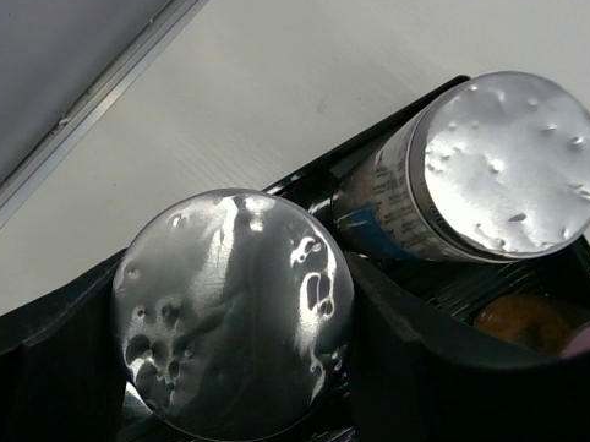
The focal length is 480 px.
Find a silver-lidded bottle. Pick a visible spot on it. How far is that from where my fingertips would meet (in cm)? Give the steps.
Where the fingertips would meet: at (240, 261), depth ≈ 14.9 cm
Silver-lidded bottle: at (492, 178), depth ≈ 14.0 cm
Ahead = object depth − fingertip depth = 14.0 − 14.9 = -0.9 cm
Right of the fingertips ≈ 7.4 cm
Down from the fingertips ≈ -2.5 cm
Distance = √(ahead² + right² + down²) = √((-0.9)² + 7.4² + (-2.5)²) = 7.9 cm
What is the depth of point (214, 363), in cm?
10.3
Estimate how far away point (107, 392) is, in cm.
11.4
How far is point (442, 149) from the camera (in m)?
0.14
